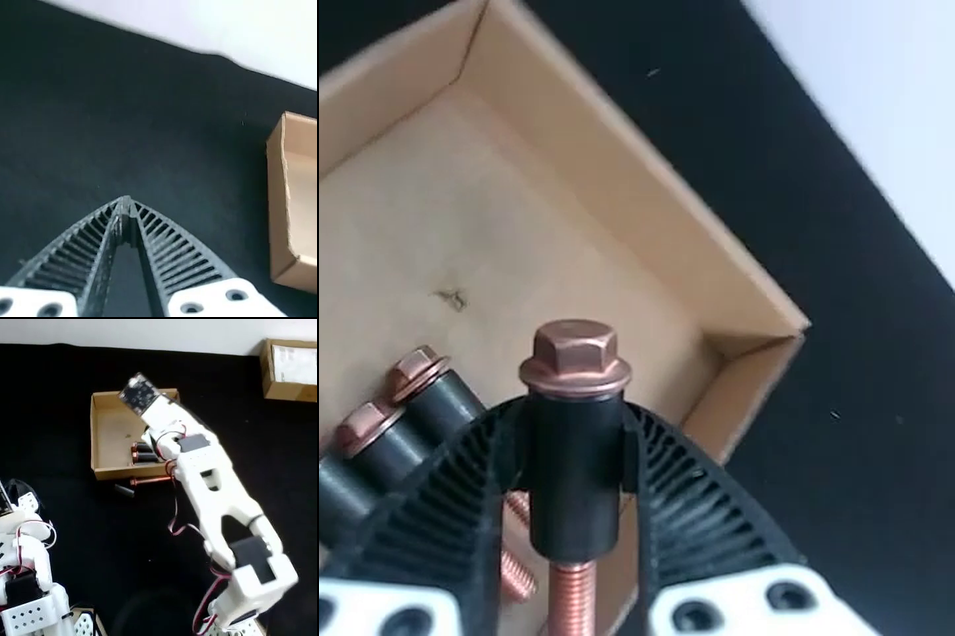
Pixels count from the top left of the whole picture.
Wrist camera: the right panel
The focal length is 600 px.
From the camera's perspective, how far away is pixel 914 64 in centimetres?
28.0

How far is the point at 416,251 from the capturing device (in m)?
0.21

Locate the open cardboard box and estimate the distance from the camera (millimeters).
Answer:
(609,199), 232 millimeters

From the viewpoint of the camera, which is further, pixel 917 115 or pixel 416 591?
pixel 917 115

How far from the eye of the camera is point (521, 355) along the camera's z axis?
0.21 m

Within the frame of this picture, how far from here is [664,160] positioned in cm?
26.7

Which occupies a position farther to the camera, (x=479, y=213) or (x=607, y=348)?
(x=479, y=213)

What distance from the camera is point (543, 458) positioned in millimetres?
121

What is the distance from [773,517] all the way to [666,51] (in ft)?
0.70

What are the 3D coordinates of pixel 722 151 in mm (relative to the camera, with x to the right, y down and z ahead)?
(40, -78, 284)

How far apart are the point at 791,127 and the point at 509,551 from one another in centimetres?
24.1

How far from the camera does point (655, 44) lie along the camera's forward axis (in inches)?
11.13

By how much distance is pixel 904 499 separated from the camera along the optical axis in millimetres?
276

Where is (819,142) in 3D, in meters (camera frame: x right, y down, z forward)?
(0.094, -0.091, 0.315)

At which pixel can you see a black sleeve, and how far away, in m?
[576,484], 0.121 m

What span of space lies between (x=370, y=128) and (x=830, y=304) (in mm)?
210

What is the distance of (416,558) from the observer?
0.272 feet

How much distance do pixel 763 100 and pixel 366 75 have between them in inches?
7.74

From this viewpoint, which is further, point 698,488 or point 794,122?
point 794,122

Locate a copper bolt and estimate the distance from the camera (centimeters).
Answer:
[576, 358], 11.9 centimeters
